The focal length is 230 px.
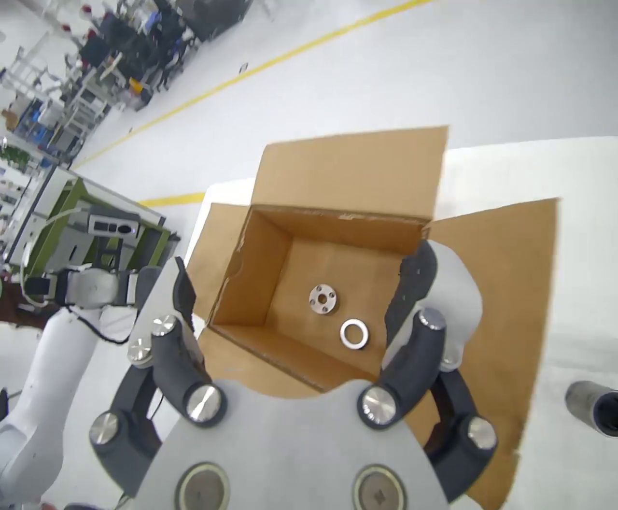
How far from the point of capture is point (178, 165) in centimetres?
236.4

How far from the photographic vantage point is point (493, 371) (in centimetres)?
15.2

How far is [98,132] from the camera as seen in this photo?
14.589 feet

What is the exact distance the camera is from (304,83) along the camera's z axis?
190.9cm

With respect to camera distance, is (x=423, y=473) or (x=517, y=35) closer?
(x=423, y=473)

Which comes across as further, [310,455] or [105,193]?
[105,193]

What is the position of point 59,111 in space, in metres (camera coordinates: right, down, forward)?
(-4.539, -2.569, 3.969)

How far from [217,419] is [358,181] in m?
0.316

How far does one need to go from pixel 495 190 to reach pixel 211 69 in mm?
3807

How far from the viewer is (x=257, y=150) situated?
185.3 centimetres

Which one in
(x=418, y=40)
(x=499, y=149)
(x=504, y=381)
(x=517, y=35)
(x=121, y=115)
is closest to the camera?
(x=504, y=381)

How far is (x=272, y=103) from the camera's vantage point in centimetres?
201.0

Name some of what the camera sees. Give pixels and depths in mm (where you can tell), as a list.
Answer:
- ring (354, 333)
- short metal cylinder (591, 411)
- disc (324, 300): 460 mm

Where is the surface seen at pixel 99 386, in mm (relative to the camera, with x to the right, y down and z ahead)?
(-1629, 1145, 1764)

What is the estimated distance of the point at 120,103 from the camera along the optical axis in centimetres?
396.9

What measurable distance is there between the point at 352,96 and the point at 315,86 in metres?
0.417

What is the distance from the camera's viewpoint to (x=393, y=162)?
298mm

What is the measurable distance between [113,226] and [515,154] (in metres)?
0.678
